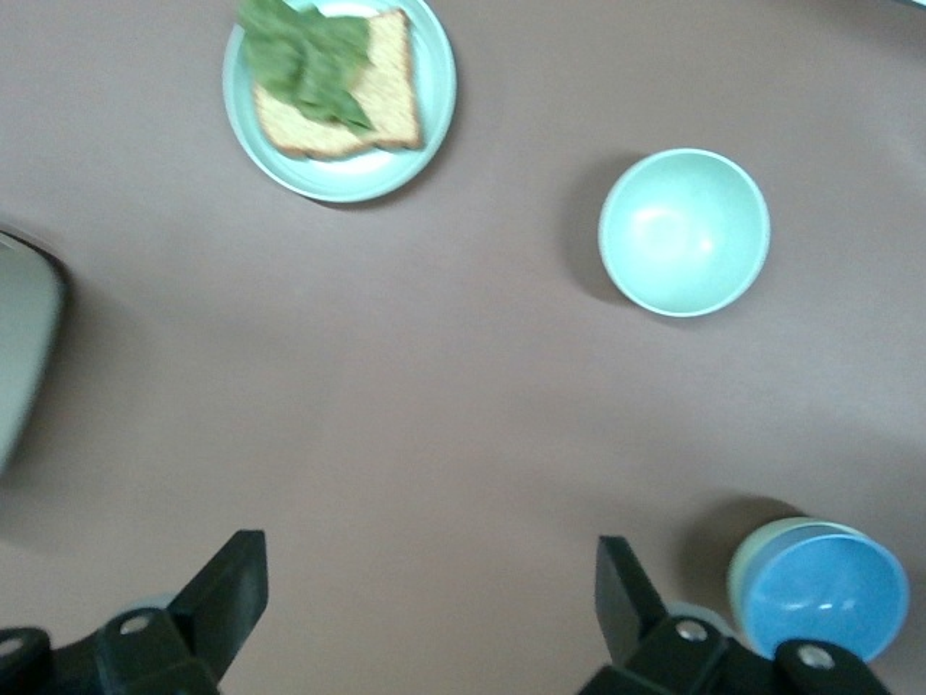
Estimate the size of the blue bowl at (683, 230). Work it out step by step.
True size ≈ 13.7 cm
Edge pixels: (599, 233), (769, 233)
Size in the image = 769 - 599 = 170 px
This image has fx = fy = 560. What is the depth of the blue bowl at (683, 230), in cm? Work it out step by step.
Distance from the camera = focal length * true size / size in the image = 560 * 13.7 / 170 = 45.1 cm
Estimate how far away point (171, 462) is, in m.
0.547
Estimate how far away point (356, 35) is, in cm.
47.3
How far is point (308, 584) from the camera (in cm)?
55.3
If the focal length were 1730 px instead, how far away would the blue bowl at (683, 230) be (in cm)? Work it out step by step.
Distance from the camera = focal length * true size / size in the image = 1730 * 13.7 / 170 = 139.4 cm
